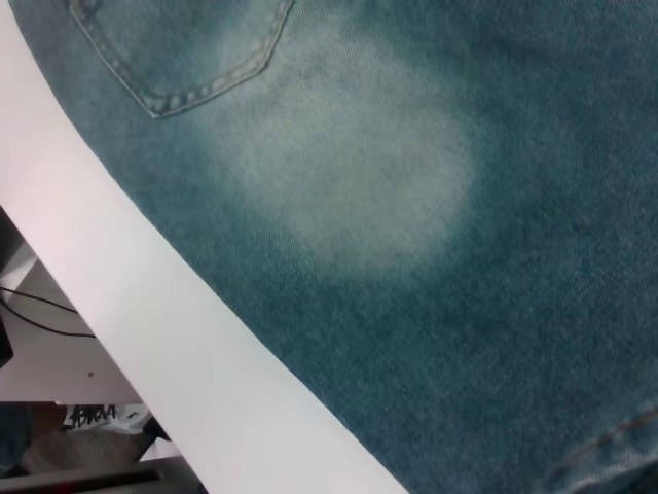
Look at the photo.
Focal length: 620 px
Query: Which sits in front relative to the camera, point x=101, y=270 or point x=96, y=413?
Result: point x=101, y=270
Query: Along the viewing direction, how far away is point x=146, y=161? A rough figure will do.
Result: 34 centimetres
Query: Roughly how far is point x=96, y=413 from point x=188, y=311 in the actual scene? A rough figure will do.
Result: 89 centimetres
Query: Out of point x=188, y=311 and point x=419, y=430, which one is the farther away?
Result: point x=188, y=311
